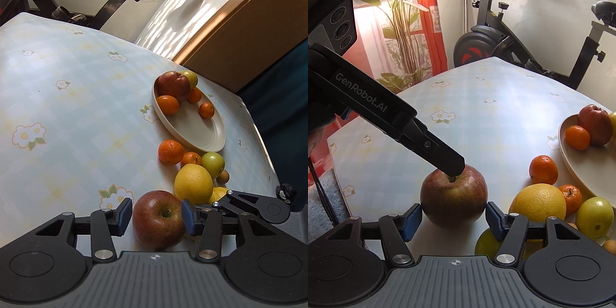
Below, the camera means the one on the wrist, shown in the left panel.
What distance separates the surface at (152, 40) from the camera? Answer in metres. Maybe 0.776 metres.
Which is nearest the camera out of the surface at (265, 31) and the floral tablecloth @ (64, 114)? That would be the floral tablecloth @ (64, 114).
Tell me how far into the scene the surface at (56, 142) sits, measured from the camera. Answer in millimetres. Around 193 millimetres.
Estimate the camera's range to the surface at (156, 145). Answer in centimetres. Looks like 28.3 centimetres.
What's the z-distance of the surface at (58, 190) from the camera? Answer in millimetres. Roughly 171 millimetres from the viewpoint.
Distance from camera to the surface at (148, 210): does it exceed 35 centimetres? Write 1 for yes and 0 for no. 0
